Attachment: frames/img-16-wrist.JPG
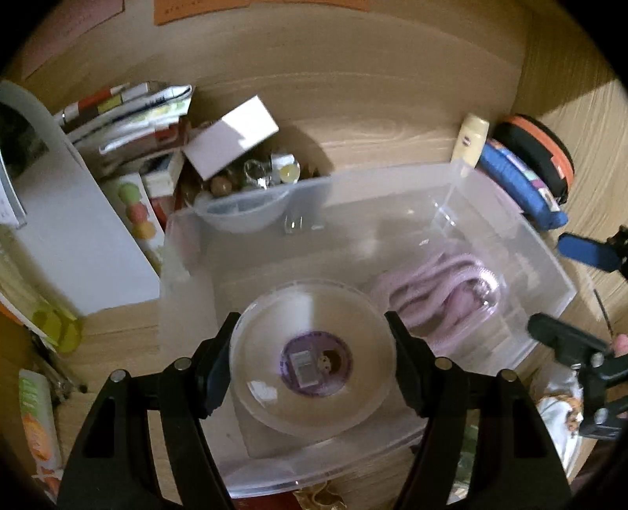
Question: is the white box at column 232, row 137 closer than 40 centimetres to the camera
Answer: yes

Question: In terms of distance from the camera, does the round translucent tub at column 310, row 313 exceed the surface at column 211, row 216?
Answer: no

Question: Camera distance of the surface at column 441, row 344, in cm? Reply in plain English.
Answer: The camera's distance to the surface at column 441, row 344 comes out to 13 centimetres.

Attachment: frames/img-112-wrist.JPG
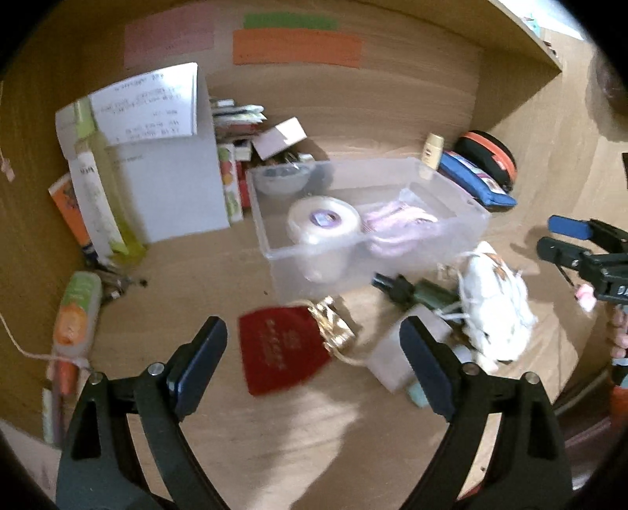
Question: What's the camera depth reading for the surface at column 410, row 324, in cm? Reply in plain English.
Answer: The estimated depth of the surface at column 410, row 324 from the camera is 9 centimetres.

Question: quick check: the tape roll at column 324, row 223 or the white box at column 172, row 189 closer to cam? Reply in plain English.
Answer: Comparing the tape roll at column 324, row 223 and the white box at column 172, row 189, the smaller distance from the camera belongs to the tape roll.

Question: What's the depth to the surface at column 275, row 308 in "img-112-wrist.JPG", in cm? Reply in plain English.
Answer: The surface at column 275, row 308 in "img-112-wrist.JPG" is at a depth of 21 centimetres.

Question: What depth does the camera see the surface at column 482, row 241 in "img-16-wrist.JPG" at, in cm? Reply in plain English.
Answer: The range from the camera to the surface at column 482, row 241 in "img-16-wrist.JPG" is 19 centimetres.

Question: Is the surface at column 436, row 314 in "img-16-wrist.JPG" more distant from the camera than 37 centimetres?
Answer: no

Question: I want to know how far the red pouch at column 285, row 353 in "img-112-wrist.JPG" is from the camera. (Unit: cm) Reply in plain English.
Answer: Measured from the camera, the red pouch at column 285, row 353 in "img-112-wrist.JPG" is 17 centimetres away.

